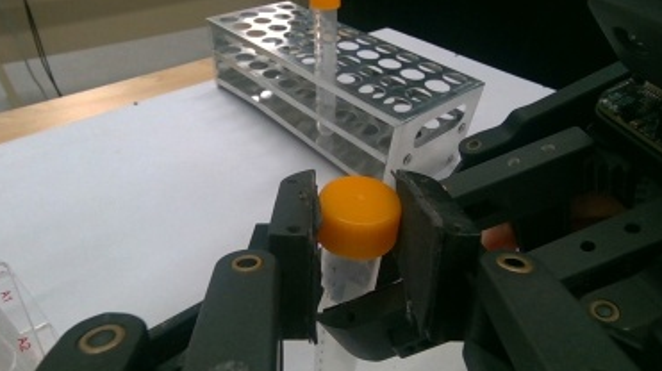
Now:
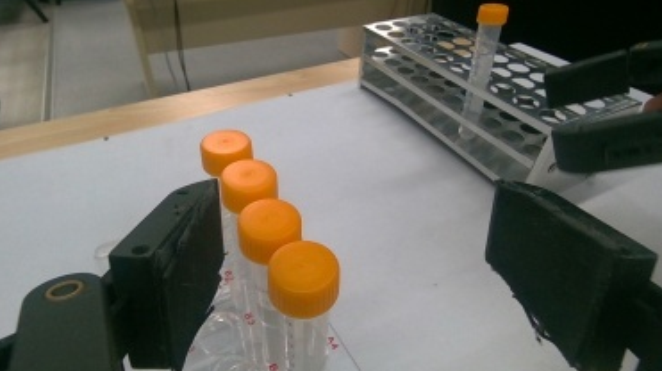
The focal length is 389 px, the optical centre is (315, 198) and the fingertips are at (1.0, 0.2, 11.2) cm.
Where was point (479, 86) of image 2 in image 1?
[326, 78]
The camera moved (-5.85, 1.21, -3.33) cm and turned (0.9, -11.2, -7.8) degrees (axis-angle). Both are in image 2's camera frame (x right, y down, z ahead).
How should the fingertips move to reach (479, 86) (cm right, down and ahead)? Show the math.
Same point in image 1: (326, 78)
Lens distortion: small
Corrected for the turn = (326, 78) rotated by (-0.9, 11.2, 7.8) degrees = (419, 89)
Shift in x = 419 - 479 = -60 px
Pixels from centre = 419 - 315 = 104 px
Depth = (focal length · move right - pixels from centre · move ahead) / shift = (389 · (-5.85) - 104 · (-3.33)) / (-60) = (-2275.65 - (-346.32)) / (-60) = -1929.33 / (-60) = 32.2 cm
Right of the camera = (x - centre x) · depth / focal length = (479 - 315) · 32.2 / 389 = 13.6 cm
Down from the camera = (y - centre y) · depth / focal length = (86 - 198) · 32.2 / 389 = -9.3 cm
Offset = (right, down, depth) - fingertips = (13.6, -9.3, 32.2) - (1.0, 0.2, 11.2) = (12.6, -9.5, 21.0) cm
Is that point where the fingertips would close? no
